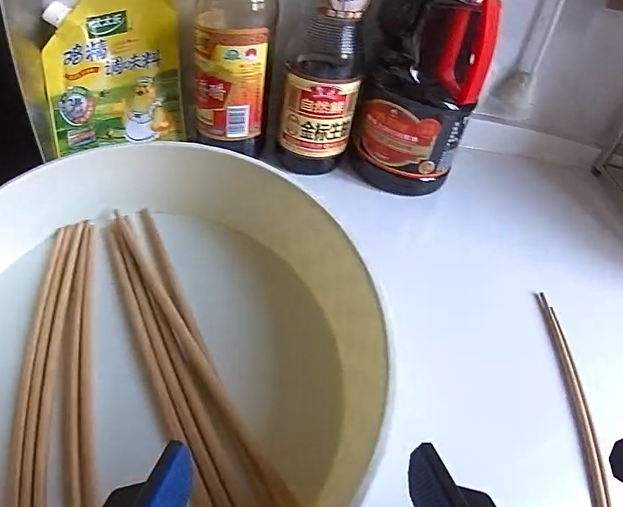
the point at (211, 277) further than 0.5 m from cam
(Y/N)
N.
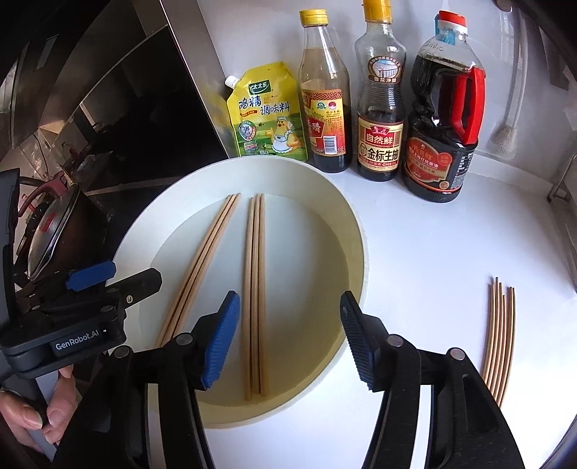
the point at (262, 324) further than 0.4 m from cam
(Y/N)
N.
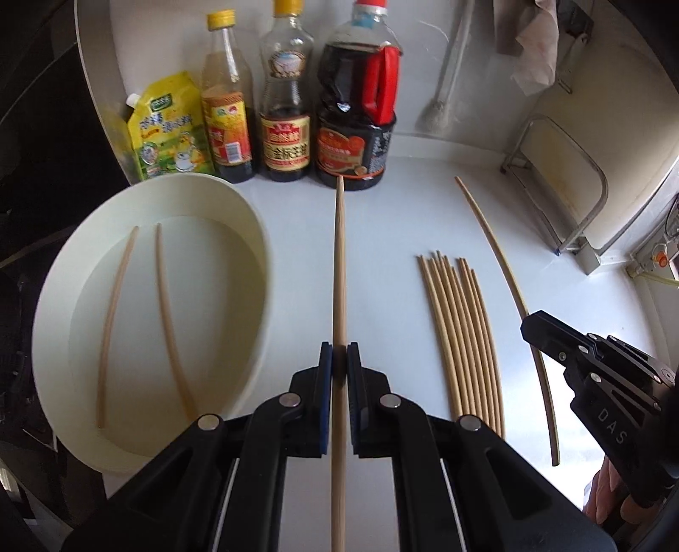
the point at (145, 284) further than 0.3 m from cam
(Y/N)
N.
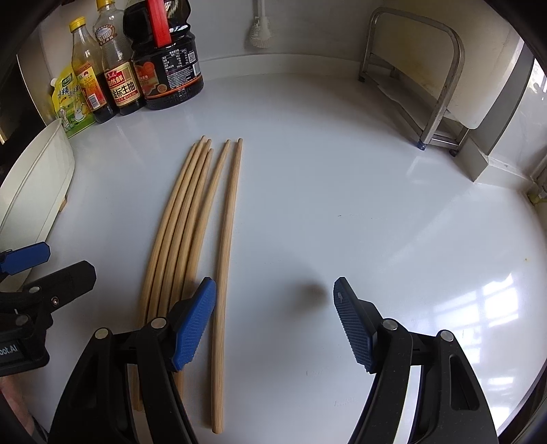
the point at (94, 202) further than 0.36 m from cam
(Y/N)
N.
